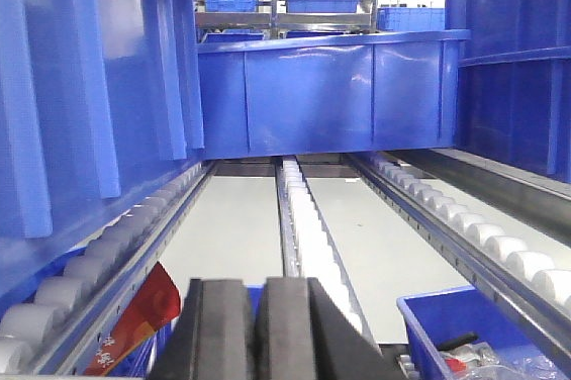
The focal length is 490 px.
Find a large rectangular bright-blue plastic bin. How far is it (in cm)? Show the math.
Position in the image: (350, 92)
Edges: (332, 36), (338, 151)
Apparent span = sqrt((338 - 332)^2 + (151 - 36)^2) = 115 px
Actual span: about 16.7 cm
Depth = focal length * actual span / apparent span = 490 * 16.7 / 115 = 71.2 cm
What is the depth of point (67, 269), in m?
0.321
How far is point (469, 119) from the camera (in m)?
0.772
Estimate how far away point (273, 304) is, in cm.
9.3
